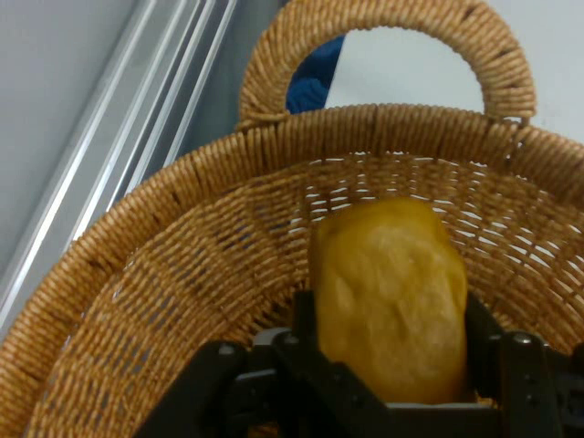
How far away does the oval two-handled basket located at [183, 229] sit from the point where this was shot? 0.235 m
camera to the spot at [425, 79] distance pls 0.345 m
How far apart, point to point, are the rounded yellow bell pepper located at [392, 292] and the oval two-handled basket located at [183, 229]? 0.113 m
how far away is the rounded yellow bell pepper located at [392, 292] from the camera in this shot 0.151 m
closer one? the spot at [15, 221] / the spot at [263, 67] the spot at [263, 67]
